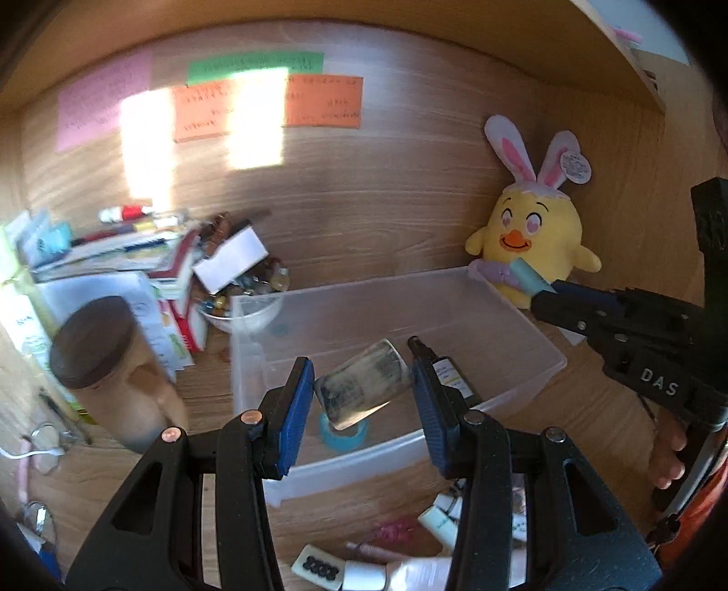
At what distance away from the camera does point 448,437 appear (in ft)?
0.222

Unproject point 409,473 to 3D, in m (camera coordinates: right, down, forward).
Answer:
(0.036, 0.142, 0.186)

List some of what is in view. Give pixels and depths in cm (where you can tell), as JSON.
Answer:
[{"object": "clear plastic bin", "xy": [523, 318]}, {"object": "small worn tube", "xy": [362, 387], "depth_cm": 10.9}]

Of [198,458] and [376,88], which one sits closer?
[198,458]

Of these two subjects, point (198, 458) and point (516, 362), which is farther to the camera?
point (516, 362)

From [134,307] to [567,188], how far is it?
1.807 feet

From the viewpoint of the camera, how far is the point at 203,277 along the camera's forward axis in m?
0.239

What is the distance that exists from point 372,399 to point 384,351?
0.021m

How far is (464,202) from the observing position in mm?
383

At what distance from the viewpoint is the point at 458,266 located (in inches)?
17.83

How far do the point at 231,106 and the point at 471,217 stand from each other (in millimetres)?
365

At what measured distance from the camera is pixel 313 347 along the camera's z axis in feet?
0.931

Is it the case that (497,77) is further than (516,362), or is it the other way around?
(497,77)

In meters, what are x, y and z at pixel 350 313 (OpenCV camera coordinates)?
(-0.014, 0.019, 0.279)

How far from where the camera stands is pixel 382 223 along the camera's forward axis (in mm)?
363

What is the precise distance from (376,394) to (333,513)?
5.19 inches

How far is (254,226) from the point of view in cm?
30.6

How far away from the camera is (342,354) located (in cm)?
28.6
